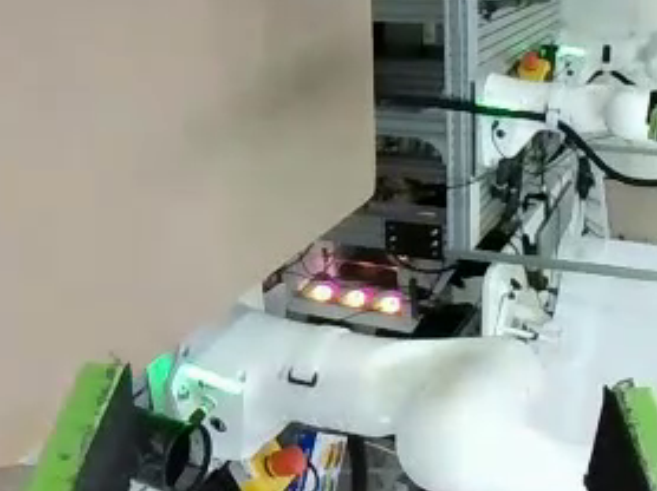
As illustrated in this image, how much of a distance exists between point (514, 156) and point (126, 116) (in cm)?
145.5

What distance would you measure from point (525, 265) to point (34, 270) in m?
1.392

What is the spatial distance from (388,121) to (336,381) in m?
1.154

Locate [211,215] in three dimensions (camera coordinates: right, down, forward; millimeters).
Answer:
(-104, -26, 757)

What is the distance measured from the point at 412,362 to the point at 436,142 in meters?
1.073

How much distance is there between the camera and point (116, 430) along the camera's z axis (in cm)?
13.0

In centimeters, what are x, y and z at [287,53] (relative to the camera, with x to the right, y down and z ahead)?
(-4.1, -19.0, 83.4)

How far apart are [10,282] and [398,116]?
1.469 m

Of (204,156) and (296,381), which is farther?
(296,381)

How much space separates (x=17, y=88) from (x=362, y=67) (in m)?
0.532

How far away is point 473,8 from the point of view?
5.816ft

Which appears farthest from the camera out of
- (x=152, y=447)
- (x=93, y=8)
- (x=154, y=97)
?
(x=152, y=447)

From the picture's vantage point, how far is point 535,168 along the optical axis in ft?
7.043

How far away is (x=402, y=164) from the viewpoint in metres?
2.055

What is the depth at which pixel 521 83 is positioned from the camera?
1888 mm

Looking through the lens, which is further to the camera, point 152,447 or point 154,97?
point 152,447

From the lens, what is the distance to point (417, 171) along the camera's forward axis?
2034 mm

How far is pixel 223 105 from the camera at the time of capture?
0.747m

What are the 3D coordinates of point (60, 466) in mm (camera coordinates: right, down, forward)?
(-37, 31, 114)

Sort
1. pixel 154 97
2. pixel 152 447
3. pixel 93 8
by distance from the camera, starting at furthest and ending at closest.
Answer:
pixel 152 447, pixel 154 97, pixel 93 8

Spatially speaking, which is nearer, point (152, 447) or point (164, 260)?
point (164, 260)

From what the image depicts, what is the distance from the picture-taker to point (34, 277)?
57.3 cm

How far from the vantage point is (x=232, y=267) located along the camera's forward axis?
800 mm
